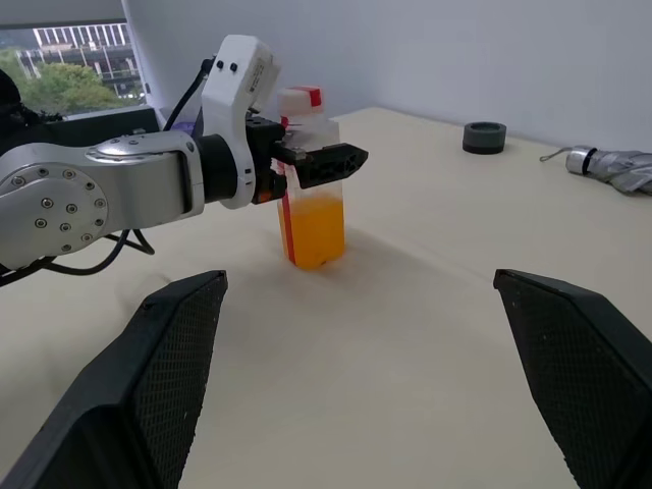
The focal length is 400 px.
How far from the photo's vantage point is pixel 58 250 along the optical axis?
0.240m

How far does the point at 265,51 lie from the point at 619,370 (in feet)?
0.906

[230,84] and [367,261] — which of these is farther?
[367,261]

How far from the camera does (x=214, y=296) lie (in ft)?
0.306

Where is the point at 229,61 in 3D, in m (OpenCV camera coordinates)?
(-0.067, -0.131, 0.288)

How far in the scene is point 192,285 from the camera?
3.40 inches

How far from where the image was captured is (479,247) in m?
0.405

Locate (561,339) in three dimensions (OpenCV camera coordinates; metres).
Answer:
(0.045, 0.018, 0.076)

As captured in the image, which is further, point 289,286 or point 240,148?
point 289,286

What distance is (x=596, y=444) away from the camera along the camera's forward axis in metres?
0.066

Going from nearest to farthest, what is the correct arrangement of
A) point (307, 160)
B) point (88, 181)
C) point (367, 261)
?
point (88, 181), point (307, 160), point (367, 261)

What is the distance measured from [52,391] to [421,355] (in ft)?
0.854

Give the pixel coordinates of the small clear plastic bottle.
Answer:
(309, 210)

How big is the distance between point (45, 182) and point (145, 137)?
0.246ft

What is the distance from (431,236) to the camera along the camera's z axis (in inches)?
16.92

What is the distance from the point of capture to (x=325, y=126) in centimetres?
34.9

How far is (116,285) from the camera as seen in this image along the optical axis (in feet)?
1.262

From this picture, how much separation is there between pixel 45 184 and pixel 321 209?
218mm
